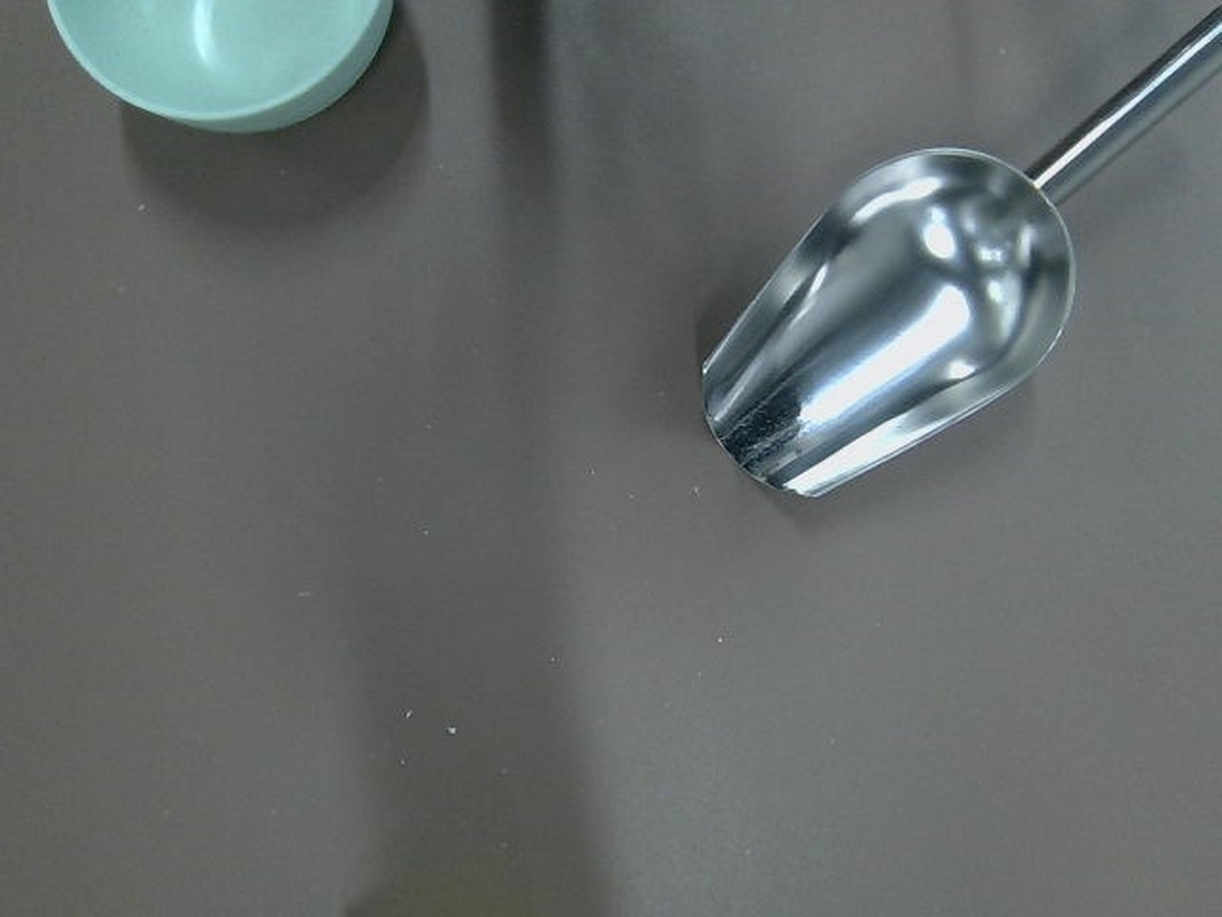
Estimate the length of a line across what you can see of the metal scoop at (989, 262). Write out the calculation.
Real size ~ 8.9 cm
Edge pixels: (926, 149), (1044, 359)
Apparent size = sqrt((1044 - 926)**2 + (359 - 149)**2) = 241 px
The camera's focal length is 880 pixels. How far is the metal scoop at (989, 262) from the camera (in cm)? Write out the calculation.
Distance from the camera = focal length * real size / apparent size = 880 * 8.9 / 241 = 32.5 cm
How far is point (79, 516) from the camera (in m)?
0.377
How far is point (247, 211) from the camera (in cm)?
38.0
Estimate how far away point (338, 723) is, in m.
0.370
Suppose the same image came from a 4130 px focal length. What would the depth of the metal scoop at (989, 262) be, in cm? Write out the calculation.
Distance from the camera = focal length * real size / apparent size = 4130 * 8.9 / 241 = 152.5 cm
